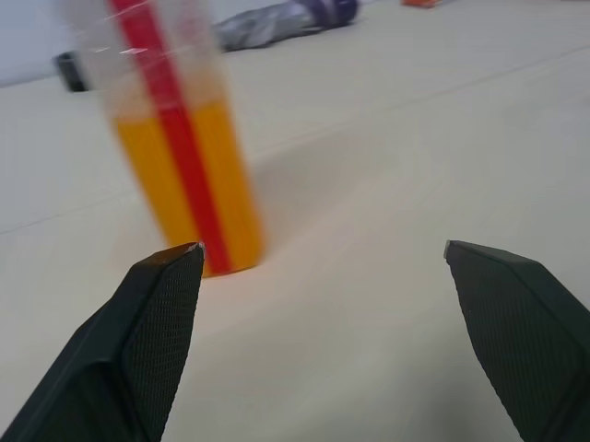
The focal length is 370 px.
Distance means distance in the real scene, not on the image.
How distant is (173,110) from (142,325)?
0.09 metres

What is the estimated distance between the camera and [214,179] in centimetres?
14.9

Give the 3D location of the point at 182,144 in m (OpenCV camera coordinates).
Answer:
(-0.044, -0.030, 0.138)

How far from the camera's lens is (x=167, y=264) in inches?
3.07

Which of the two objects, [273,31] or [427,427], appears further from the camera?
[273,31]

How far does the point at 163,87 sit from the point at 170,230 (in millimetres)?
60

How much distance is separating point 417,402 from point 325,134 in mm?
196

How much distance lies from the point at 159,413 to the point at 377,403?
69 mm

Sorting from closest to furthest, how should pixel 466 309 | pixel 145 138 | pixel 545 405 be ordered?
pixel 545 405
pixel 466 309
pixel 145 138

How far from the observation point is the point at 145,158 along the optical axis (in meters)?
0.14

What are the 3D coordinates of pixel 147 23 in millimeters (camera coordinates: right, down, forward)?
(-49, -66, 118)

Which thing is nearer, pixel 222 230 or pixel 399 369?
pixel 399 369

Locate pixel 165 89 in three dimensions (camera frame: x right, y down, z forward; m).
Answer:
(-0.047, -0.048, 0.128)

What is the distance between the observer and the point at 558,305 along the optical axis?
65 millimetres

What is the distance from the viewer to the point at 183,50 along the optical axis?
12.6cm

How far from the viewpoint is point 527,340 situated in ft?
0.22

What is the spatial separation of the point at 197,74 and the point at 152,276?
88mm

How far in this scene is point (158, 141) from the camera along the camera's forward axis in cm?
13.6

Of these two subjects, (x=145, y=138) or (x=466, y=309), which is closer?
(x=466, y=309)

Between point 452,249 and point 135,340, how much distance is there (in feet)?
0.27

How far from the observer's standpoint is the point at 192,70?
13.0cm

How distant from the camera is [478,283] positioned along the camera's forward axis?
0.09m

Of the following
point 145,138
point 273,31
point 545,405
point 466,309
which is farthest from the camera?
point 273,31
